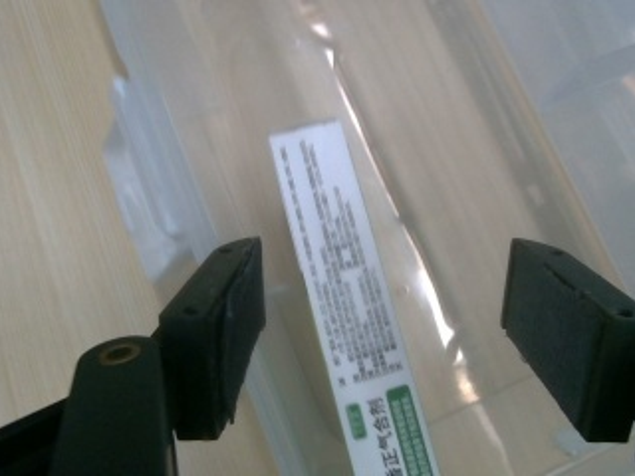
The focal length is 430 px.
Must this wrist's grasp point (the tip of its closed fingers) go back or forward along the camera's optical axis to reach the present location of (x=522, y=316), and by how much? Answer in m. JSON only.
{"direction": "back", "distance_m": 0.020}

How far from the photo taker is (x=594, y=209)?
0.249 meters

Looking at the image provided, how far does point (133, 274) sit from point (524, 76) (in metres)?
0.263

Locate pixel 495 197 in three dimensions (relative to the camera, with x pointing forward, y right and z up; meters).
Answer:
(0.251, 0.106, 0.024)

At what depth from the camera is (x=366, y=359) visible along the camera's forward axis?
14.1 centimetres

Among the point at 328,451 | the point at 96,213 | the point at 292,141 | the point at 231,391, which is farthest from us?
the point at 96,213

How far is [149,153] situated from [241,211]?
0.331 ft

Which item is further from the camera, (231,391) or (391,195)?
(391,195)

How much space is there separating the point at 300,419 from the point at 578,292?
0.193 meters

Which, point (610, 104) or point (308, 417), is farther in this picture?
point (610, 104)

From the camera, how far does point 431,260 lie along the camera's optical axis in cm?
24.6

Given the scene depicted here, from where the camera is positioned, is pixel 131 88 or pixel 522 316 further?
pixel 131 88

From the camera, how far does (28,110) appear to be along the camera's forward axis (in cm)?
26.5

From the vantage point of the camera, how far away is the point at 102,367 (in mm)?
64

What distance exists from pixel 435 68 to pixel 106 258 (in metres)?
0.226

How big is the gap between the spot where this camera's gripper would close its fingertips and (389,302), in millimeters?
37

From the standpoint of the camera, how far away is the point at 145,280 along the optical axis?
0.247m

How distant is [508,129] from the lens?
0.843ft

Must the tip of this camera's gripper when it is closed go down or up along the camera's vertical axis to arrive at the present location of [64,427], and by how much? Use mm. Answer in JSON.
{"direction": "down", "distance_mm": 16}

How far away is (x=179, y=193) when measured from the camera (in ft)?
0.490

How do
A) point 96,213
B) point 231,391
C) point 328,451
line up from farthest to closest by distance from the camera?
point 96,213 > point 328,451 > point 231,391

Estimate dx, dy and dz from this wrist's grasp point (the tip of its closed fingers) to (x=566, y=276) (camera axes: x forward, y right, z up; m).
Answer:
(-0.034, 0.031, -0.001)

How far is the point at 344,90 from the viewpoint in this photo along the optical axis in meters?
0.263

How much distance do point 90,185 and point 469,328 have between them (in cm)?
23.3

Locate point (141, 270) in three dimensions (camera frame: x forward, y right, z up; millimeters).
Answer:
(248, -98, -18)

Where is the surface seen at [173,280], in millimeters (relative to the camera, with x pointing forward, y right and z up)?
(247, -80, -24)

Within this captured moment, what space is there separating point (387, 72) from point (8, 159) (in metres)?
0.229
